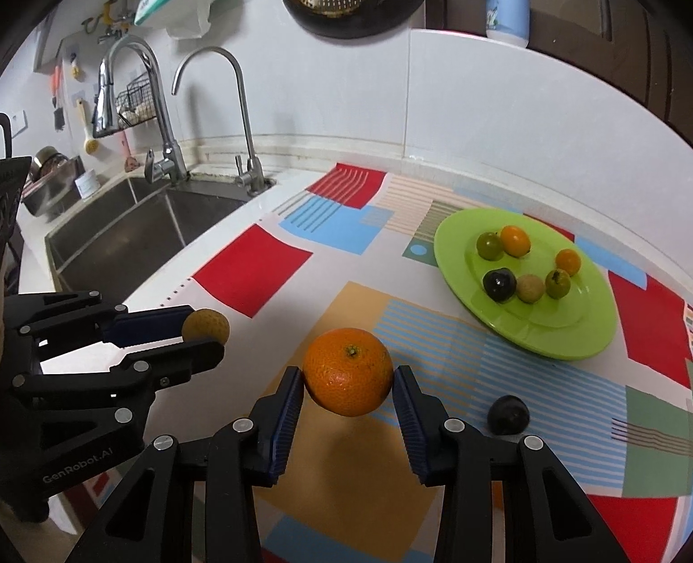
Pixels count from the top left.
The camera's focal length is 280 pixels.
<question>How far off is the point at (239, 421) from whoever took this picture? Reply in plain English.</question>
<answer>Its depth is about 73 mm.</answer>
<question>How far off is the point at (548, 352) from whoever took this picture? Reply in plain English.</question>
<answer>Its depth is about 159 mm.</answer>
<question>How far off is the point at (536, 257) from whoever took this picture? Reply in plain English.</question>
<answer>Its depth is about 261 mm.</answer>
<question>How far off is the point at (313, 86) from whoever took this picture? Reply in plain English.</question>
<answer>Its depth is about 360 mm.</answer>
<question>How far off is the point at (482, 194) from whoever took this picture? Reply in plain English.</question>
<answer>Its depth is about 338 mm.</answer>
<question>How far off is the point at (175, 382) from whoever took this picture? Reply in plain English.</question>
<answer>Its depth is about 97 mm.</answer>
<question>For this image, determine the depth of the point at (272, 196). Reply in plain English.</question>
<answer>Its depth is about 384 mm.</answer>
